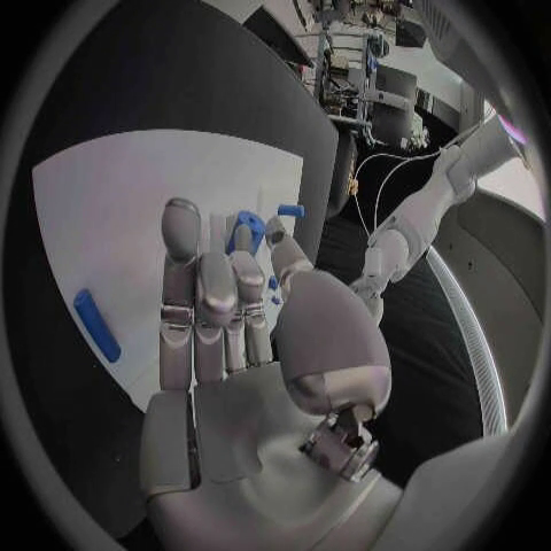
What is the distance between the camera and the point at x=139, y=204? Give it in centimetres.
Around 8.5 centimetres.
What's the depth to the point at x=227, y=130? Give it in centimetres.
13.4 centimetres.
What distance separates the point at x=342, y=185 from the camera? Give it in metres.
1.240 metres or so.
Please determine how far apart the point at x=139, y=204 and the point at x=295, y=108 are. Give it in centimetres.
Around 28.2 centimetres, point to point.
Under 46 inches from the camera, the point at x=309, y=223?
yes
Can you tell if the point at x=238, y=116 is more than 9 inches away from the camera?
no
